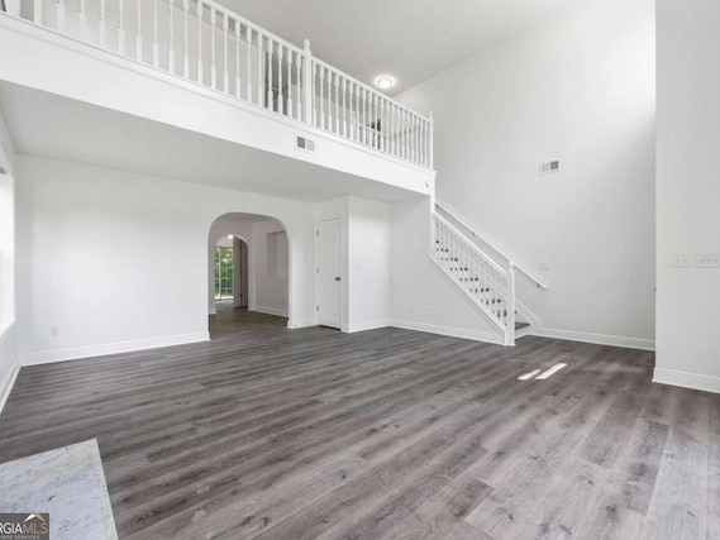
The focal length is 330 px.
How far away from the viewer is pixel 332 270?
21.0 ft

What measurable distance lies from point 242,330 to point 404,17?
6047mm

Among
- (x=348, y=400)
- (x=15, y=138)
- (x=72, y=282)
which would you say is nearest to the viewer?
(x=348, y=400)

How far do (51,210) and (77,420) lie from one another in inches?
114

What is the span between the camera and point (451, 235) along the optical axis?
572 centimetres

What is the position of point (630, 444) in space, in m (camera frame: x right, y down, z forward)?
(1.76, 1.13, 2.08)

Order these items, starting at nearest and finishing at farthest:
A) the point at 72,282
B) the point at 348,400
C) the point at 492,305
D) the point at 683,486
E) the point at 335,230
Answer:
the point at 683,486, the point at 348,400, the point at 72,282, the point at 492,305, the point at 335,230

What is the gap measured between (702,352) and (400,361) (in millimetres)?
2943

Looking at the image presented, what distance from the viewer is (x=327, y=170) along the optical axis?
4.45 m

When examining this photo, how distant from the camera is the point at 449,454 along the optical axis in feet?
6.59

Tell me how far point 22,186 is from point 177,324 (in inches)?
93.8

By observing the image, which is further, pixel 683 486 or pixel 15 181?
pixel 15 181

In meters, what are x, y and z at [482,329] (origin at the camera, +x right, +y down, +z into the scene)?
(1.93, 0.93, 5.09)

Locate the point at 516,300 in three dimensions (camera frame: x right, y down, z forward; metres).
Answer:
(2.81, 0.54, 5.80)

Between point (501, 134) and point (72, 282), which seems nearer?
point (72, 282)

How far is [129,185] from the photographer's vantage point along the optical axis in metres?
4.67

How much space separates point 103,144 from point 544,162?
6133 millimetres

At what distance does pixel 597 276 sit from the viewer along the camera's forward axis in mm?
4911

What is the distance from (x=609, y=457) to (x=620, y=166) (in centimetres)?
445

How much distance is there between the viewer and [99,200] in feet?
14.7

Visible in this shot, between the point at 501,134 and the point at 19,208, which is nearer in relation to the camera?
the point at 19,208

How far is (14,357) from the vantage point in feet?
12.3

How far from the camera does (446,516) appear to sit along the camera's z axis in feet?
4.91
